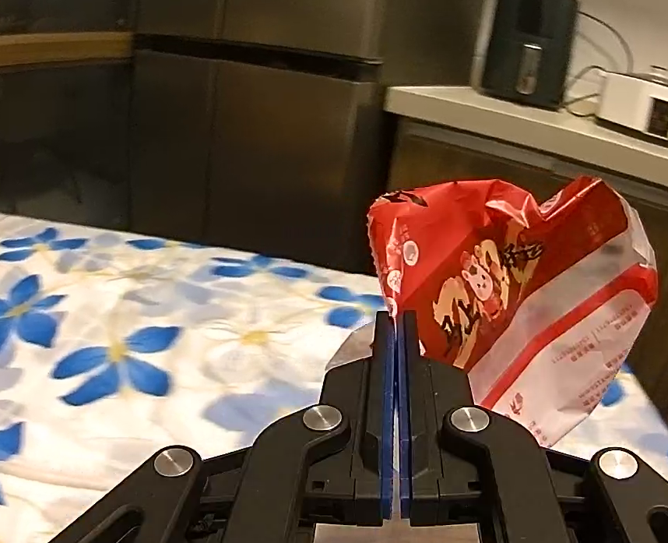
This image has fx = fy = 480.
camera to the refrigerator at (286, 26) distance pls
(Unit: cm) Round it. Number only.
81
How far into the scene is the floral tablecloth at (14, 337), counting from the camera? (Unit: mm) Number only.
312
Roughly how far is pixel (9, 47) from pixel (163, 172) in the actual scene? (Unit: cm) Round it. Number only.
52
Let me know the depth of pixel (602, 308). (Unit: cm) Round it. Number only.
17
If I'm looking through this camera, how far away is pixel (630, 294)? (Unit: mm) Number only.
167
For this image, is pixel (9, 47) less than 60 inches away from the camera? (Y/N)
Y
